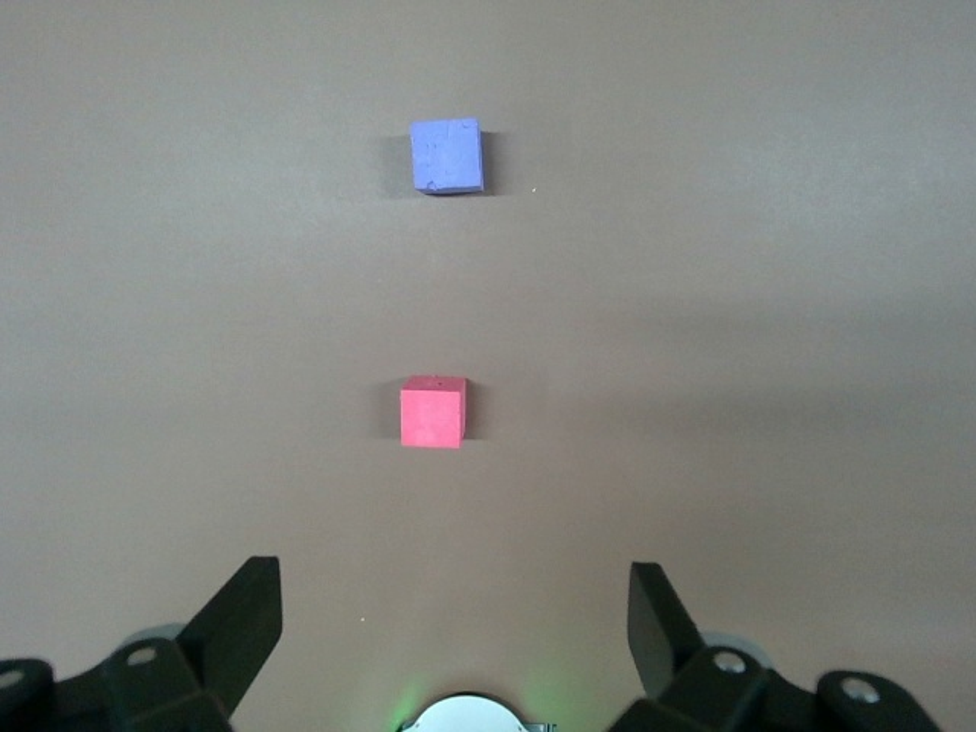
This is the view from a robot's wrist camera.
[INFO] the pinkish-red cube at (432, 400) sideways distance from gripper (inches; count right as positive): -2.0
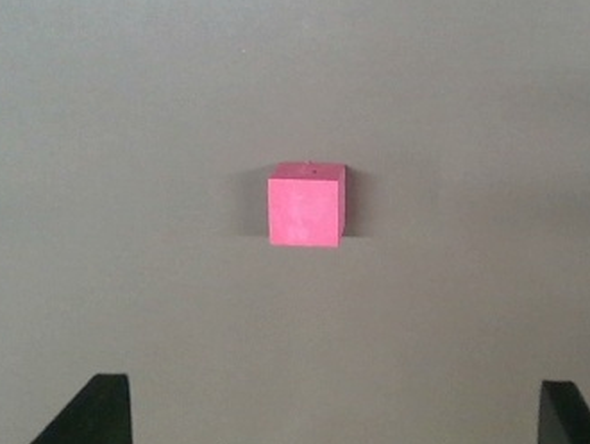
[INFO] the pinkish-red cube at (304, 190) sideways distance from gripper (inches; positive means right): -2.1
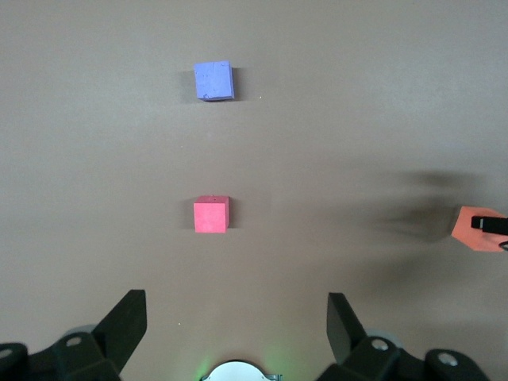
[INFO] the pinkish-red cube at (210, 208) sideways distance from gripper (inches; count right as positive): -3.0
